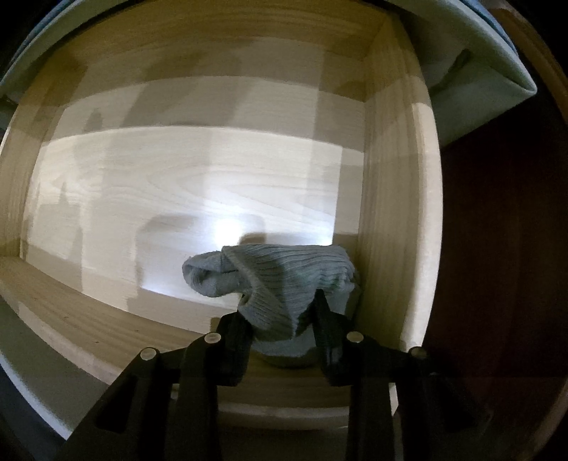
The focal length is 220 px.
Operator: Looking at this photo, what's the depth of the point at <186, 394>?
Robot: ~47 mm
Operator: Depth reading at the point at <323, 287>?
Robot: ~111 mm
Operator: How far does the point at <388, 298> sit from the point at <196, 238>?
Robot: ~126 mm
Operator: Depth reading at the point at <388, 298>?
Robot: ~102 mm
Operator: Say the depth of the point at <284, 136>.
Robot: ~152 mm
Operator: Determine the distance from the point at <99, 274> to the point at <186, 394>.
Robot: ~155 mm
